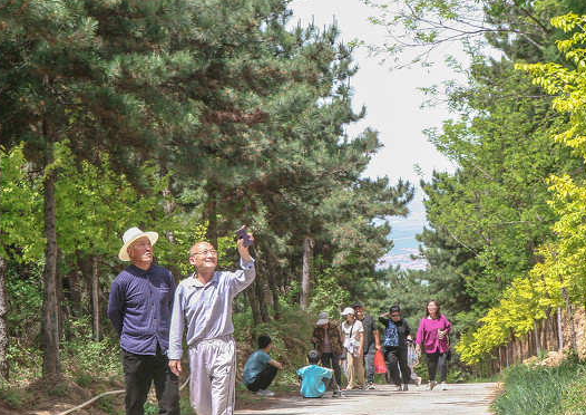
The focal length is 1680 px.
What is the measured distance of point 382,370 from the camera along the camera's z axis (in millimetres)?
41950

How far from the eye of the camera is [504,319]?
191 feet

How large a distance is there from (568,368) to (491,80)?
15954mm

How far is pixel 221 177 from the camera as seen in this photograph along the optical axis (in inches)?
1309

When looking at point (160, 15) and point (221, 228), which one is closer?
point (160, 15)

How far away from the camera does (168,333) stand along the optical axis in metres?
16.7

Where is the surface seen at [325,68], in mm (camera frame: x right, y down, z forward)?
(1101, -4647, 56262)

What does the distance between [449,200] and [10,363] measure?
78.8 feet

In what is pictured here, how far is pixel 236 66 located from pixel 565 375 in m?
12.4

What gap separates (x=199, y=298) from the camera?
605 inches

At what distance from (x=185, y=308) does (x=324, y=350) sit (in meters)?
21.7

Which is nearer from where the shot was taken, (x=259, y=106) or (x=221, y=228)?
(x=259, y=106)

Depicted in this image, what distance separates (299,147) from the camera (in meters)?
51.5

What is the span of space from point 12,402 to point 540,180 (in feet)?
73.5

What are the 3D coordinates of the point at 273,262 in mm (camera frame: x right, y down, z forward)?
(-846, 2393, 72793)

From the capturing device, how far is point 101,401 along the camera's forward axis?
2479 centimetres

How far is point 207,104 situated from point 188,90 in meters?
1.13

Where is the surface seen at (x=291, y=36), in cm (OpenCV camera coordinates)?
(-6, -609, 5983)

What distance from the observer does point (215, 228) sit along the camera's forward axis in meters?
47.1

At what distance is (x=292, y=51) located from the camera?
59.1 m

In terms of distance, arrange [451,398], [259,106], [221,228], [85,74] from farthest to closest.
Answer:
[221,228]
[259,106]
[451,398]
[85,74]

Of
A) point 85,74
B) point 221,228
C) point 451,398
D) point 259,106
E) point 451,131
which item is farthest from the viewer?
point 221,228

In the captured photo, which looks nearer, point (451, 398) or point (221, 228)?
point (451, 398)
